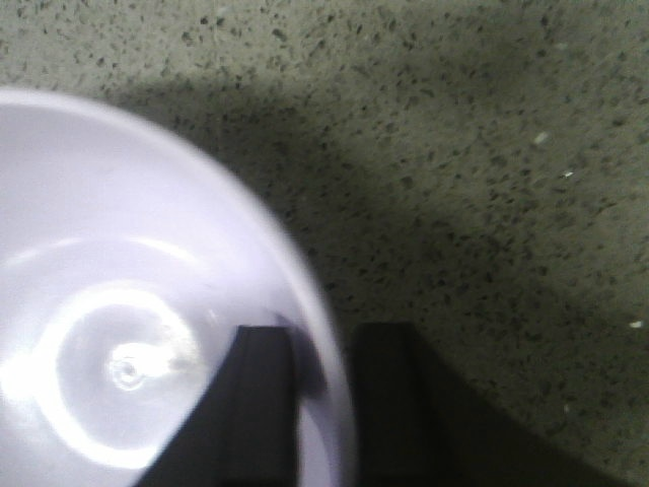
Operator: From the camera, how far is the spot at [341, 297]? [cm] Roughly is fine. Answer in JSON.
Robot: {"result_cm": 14}
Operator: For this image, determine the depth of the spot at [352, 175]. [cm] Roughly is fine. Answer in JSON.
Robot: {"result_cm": 14}
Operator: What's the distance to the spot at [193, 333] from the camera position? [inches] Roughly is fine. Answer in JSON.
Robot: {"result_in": 6}
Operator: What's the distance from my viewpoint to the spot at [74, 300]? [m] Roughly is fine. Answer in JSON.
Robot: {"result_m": 0.15}
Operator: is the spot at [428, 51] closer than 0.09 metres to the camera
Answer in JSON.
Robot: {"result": false}
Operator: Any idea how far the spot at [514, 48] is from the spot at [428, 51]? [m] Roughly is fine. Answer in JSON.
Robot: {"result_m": 0.02}
